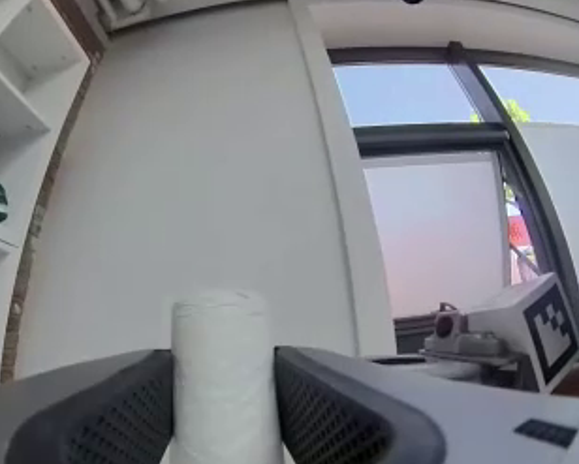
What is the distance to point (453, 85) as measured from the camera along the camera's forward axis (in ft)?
5.29

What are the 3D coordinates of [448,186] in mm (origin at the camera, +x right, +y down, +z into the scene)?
(820, -215, 1412)

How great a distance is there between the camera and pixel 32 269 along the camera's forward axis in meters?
0.77

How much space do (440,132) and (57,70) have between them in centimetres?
166.5

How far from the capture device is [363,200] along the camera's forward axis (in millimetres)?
870

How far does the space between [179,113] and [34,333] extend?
3.265 feet

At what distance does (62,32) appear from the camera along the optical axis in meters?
0.55

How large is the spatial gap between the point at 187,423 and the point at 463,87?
6.953 ft

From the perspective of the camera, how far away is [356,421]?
2.89 inches

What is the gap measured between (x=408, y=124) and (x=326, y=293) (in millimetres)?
1011

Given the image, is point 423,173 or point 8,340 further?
point 423,173

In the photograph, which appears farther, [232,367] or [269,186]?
[269,186]

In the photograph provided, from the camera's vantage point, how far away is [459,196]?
55.04 inches

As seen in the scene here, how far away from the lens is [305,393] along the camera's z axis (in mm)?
96

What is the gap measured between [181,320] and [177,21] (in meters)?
1.85

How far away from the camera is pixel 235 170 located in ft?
3.02

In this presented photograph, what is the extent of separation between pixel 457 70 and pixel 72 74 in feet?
6.90

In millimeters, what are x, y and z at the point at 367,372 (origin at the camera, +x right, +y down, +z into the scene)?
(26, 45, 90)

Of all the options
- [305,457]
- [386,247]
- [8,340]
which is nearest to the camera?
[305,457]

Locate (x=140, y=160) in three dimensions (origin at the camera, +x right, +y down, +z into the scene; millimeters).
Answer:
(-554, -267, 939)

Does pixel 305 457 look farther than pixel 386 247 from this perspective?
No

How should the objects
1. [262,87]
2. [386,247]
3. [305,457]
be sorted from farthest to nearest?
[386,247] → [262,87] → [305,457]

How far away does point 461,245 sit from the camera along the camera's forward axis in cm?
132.2
